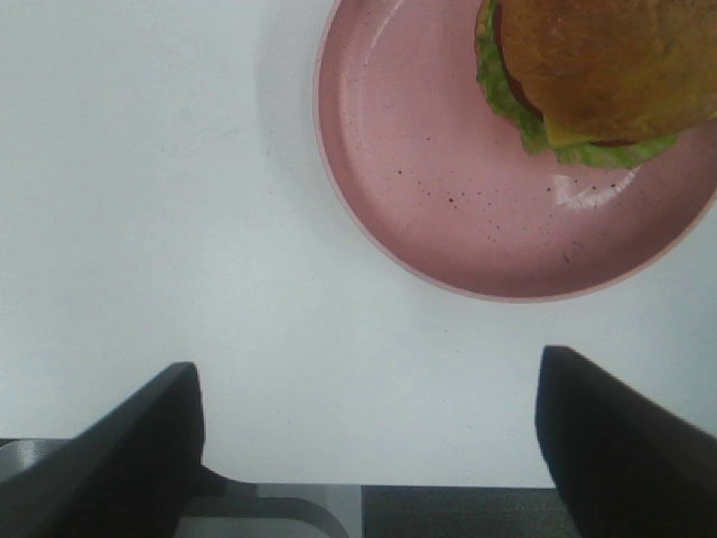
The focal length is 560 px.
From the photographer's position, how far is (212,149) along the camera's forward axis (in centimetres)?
31.6

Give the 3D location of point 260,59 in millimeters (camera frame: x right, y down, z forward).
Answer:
(-54, -105, 312)

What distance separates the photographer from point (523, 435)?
31.5cm

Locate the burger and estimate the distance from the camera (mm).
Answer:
(599,67), 215 mm

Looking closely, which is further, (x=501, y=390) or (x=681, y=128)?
(x=501, y=390)

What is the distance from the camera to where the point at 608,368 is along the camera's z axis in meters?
0.312

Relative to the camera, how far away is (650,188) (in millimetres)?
297

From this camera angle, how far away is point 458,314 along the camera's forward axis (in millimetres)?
314

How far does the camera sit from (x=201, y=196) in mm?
318

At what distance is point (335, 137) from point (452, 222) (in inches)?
3.10

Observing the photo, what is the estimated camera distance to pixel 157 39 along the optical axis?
1.031ft

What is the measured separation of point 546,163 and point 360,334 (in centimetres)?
13.9

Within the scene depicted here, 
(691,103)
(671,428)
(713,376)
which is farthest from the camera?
(713,376)

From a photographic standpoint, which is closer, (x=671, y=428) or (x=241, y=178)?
(x=671, y=428)

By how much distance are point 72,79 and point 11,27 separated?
4.5 centimetres

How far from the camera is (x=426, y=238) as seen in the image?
12.15 inches

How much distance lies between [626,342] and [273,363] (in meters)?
0.196

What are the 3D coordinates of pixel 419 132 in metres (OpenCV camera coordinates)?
(0.033, -0.063, 0.307)
